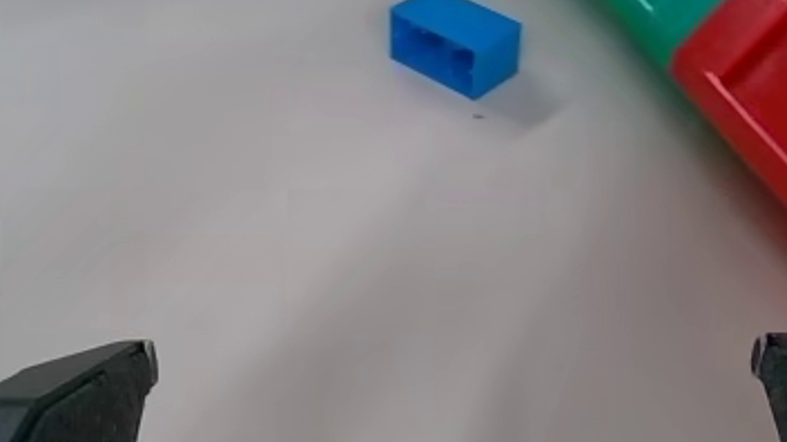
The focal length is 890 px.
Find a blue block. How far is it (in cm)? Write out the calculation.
Pixel: (458, 41)
Edge pixels: (390, 12), (516, 69)
Span in the image = √((516 - 390)² + (69 - 12)²) = 138 px
Real span ≈ 3.7 cm
Depth = focal length · real span / span in the image = 890 · 3.7 / 138 = 23.9 cm
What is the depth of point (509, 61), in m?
0.24
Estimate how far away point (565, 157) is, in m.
0.22
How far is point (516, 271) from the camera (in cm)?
19.3
